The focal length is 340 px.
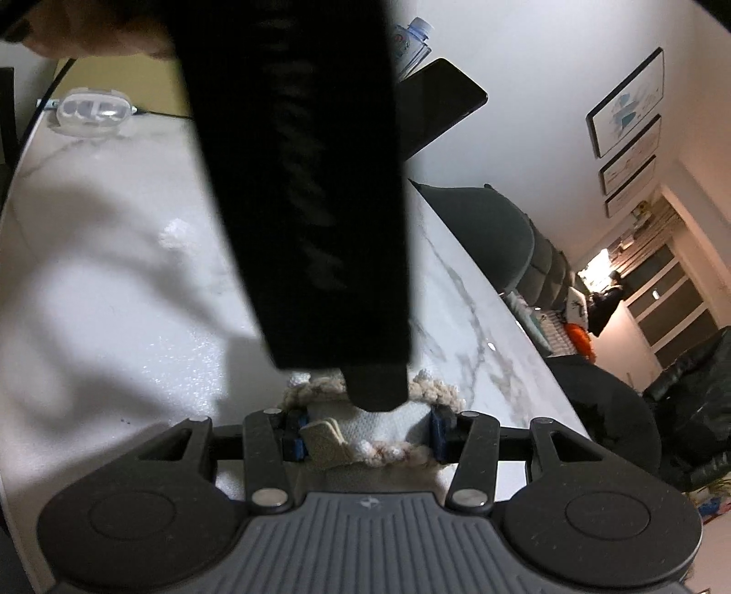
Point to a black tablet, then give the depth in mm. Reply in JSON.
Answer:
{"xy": [438, 99], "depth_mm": 274}

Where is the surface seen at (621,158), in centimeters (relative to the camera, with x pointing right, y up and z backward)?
(169.7, 106.3, -163.3)

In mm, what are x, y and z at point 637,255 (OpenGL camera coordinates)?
(3512, 800, -3370)

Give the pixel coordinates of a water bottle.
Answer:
(409,40)

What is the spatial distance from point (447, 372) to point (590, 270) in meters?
4.154

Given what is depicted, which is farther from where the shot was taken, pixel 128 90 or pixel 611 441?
pixel 611 441

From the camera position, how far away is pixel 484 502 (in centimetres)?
5.5

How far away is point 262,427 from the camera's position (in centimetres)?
8.7

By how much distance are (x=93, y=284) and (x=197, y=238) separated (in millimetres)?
72

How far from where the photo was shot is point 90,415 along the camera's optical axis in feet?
0.290

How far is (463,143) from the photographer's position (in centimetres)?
106.8

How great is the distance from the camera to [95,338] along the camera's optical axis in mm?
105

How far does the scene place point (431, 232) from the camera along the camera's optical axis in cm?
46.9

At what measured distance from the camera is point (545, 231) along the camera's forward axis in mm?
2128

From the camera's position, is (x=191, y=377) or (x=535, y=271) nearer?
(x=191, y=377)

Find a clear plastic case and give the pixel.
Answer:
(93, 109)

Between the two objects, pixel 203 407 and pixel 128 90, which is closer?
pixel 203 407

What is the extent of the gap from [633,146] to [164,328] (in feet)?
8.506

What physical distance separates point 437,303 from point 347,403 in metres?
0.245

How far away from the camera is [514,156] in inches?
49.31
